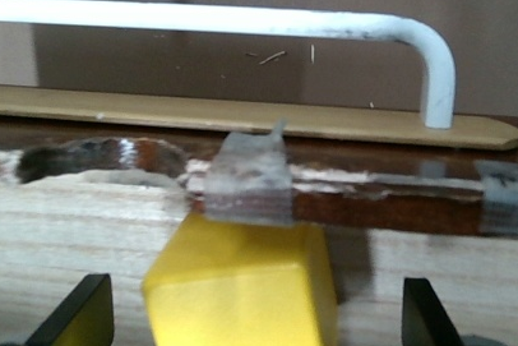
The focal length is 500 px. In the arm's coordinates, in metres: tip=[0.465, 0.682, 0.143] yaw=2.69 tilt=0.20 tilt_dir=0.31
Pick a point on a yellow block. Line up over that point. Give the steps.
Yellow block: pixel (239, 295)
Going straight down, the gripper lands at: (262, 289)
Error right in the picture ≈ -0.002 m
Error up in the picture ≈ 0.013 m
Picture right, in the arm's axes = (cos(yaw), sin(yaw)) = (cos(2.69), sin(2.69)) = (-0.900, 0.436)
Picture up, in the arm's axes = (-sin(yaw), cos(yaw)) = (-0.436, -0.900)
Move = error right · picture right + error up · picture up = -0.002 · (-0.900, 0.436) + 0.013 · (-0.436, -0.900) = (-0.004, -0.013) m
Goal = tip + move = (0.465, 0.682) + (-0.004, -0.013) = (0.461, 0.669) m
Length of the move = √((-0.004)² + (-0.013)²) = 0.014 m
Lined up to begin with (within 0.02 m)? 0.014 < 0.02, so yes
